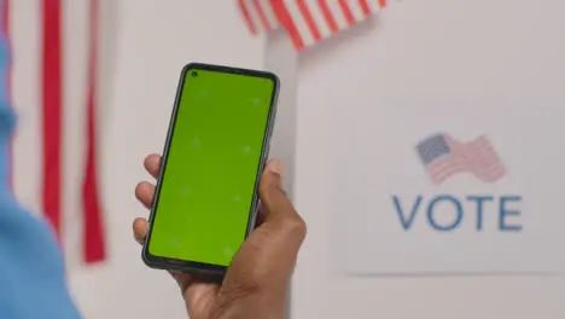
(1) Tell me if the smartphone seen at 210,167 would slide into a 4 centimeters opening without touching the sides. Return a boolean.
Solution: false
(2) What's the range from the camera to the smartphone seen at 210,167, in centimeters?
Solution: 92.5 centimeters
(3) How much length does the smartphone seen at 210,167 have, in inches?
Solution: 6.1 inches
